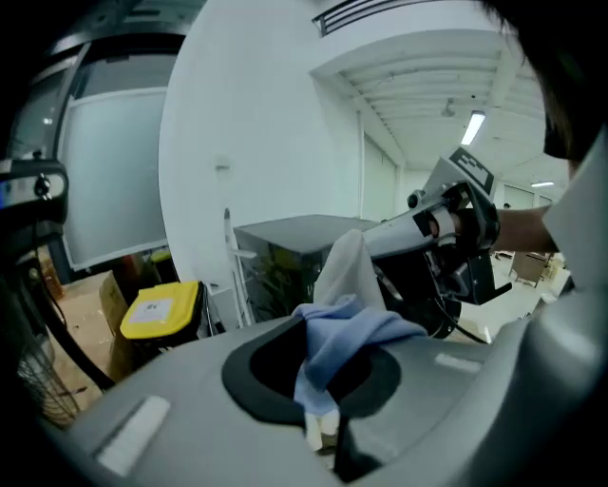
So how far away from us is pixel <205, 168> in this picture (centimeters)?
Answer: ~67.0 centimeters
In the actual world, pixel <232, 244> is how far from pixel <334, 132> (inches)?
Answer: ~66.3 inches
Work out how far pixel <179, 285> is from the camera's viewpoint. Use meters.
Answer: ~0.630 meters
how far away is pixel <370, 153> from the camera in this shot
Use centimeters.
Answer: ~241.6 centimeters
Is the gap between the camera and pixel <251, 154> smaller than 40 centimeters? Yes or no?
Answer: No
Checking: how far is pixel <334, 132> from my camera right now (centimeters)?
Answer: ~136.7 centimeters
